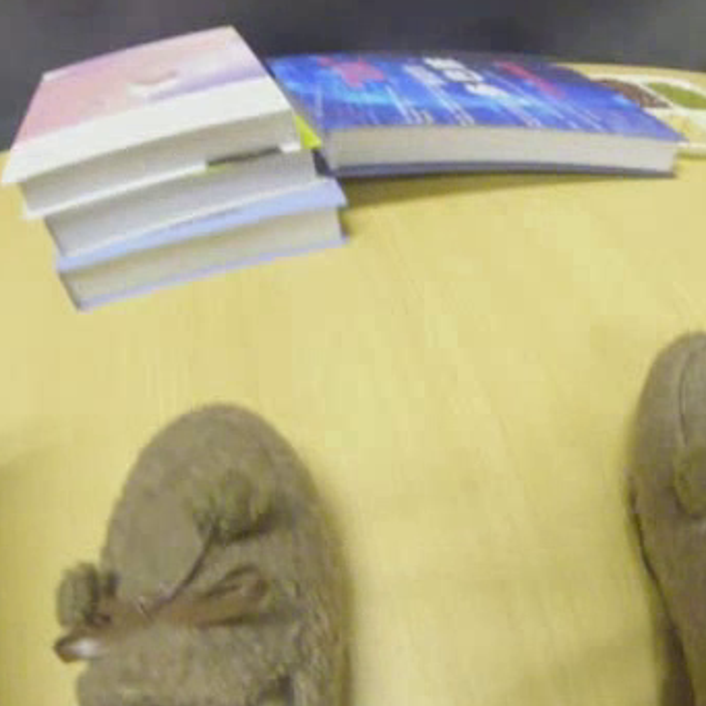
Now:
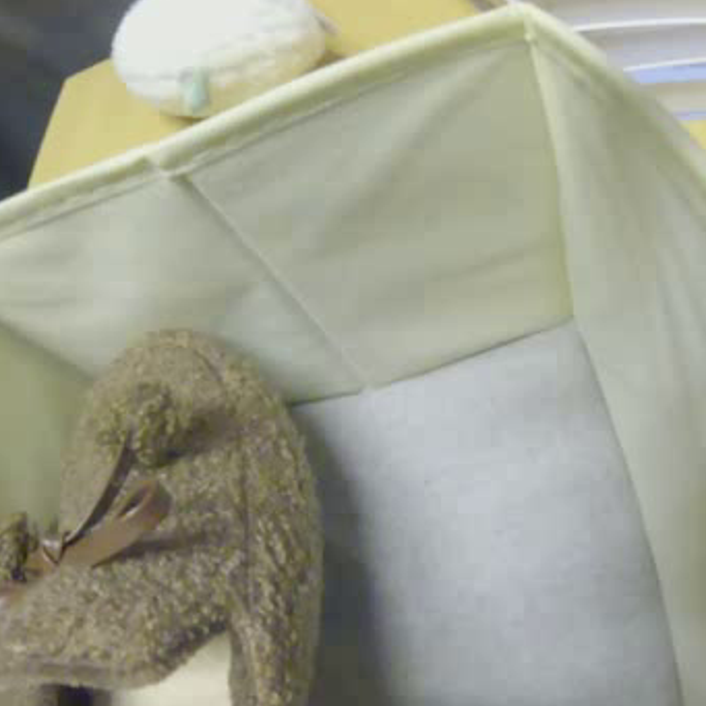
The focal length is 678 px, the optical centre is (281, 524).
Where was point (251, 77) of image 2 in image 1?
out of view
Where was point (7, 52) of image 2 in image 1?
out of view
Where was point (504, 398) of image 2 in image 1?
out of view
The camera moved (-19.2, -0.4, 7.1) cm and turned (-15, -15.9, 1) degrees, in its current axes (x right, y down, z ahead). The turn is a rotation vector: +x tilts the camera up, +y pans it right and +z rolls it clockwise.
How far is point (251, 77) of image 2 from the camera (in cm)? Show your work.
In image 1: out of view, so can't triangulate
Estimated depth ≈ 32.2 cm
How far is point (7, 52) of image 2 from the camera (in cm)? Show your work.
In image 1: out of view, so can't triangulate
Estimated depth ≈ 51.5 cm
